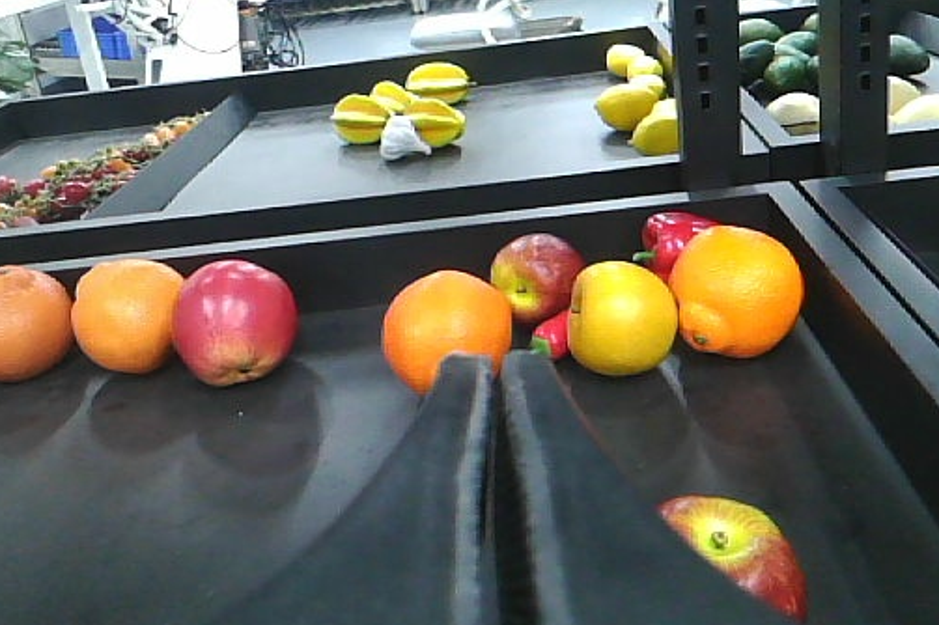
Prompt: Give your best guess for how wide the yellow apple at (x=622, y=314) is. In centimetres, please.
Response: approximately 7.7 cm

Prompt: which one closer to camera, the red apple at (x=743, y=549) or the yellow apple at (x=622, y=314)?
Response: the red apple

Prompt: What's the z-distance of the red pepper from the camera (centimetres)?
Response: approximately 75.6 cm

